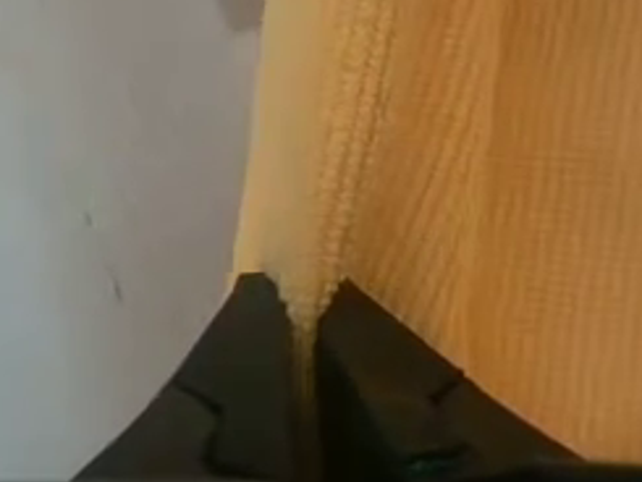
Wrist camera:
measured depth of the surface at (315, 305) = 9.5cm
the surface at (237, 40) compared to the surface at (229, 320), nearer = the surface at (229, 320)
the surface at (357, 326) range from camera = 9.0cm
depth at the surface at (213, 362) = 7.9cm
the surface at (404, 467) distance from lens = 6.4cm
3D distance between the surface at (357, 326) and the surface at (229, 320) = 1.3cm
